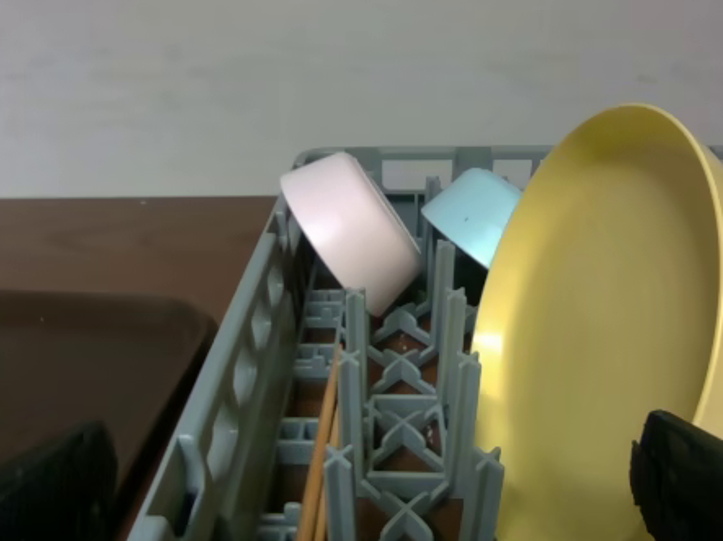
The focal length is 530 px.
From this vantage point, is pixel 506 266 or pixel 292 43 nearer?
pixel 506 266

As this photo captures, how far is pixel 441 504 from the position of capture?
266 millimetres

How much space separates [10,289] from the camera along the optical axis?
1.417ft

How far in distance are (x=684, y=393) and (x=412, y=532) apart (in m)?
0.14

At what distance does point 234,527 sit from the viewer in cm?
21.8

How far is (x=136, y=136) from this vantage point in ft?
1.91

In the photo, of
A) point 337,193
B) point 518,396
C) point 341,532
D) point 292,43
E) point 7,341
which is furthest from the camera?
point 292,43

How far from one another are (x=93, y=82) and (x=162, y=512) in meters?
0.52

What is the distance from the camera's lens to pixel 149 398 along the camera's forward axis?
338mm

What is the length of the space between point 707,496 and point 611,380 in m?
0.15

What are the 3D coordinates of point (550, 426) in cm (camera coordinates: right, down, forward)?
(8.8, 7.3, 24.7)

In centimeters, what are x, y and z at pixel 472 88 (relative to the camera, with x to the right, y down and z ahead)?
(11.5, -18.8, 54.5)

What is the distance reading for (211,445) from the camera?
0.21 meters

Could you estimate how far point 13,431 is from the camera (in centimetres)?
31.8

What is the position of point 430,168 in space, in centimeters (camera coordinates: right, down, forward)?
(6.2, -9.2, 48.0)

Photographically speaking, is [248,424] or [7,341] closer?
[248,424]

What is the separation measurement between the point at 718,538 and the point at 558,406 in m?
0.17

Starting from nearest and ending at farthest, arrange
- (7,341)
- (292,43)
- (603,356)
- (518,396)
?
(603,356) → (518,396) → (7,341) → (292,43)

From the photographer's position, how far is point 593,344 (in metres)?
0.23

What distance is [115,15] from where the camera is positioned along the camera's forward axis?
520 mm

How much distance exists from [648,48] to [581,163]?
1.212 ft

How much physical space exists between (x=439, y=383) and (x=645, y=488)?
0.722ft

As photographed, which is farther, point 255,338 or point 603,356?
point 255,338
